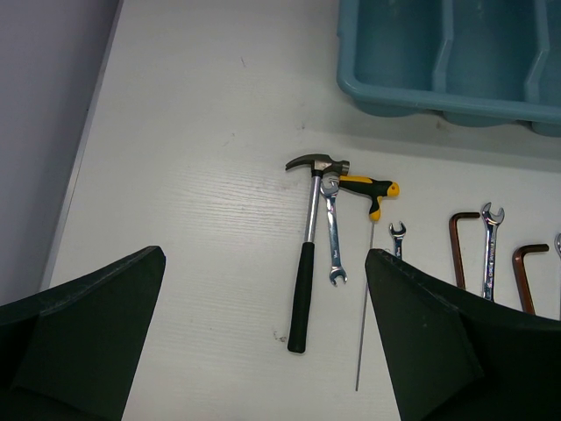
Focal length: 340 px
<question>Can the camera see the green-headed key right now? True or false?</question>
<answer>False.</answer>
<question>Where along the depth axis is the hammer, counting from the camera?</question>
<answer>41.0 cm.</answer>
